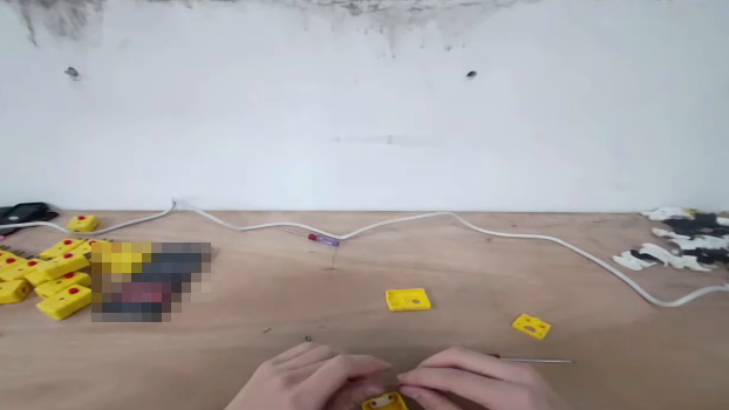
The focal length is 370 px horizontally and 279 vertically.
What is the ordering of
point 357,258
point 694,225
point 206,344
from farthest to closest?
point 694,225
point 357,258
point 206,344

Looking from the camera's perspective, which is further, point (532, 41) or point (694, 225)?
point (694, 225)

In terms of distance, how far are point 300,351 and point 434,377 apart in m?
0.108

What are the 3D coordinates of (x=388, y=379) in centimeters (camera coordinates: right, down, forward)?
(1.8, 17.8, 28.0)

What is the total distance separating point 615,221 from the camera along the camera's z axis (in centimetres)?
68.0

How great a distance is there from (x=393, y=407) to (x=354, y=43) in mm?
557

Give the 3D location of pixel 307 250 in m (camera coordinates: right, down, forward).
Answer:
(-0.086, 0.090, 0.546)

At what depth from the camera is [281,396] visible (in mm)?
238

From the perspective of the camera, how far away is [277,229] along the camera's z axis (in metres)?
0.606

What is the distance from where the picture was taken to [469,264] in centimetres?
52.1

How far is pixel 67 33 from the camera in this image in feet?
1.619

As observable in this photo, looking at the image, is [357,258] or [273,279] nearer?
[273,279]

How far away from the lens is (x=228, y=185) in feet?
2.088

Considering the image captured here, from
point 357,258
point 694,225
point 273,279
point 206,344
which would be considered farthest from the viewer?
point 694,225

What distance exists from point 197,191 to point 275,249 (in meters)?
0.222

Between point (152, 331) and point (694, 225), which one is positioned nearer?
point (152, 331)

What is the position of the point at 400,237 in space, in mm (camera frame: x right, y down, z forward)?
(54, 70, 584)

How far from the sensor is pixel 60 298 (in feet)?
1.396

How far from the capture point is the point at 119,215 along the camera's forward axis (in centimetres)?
65.4

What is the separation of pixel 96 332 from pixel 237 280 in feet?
0.548

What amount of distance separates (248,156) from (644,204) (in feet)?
2.359

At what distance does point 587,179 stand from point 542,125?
0.166 meters

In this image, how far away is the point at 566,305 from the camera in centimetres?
44.5
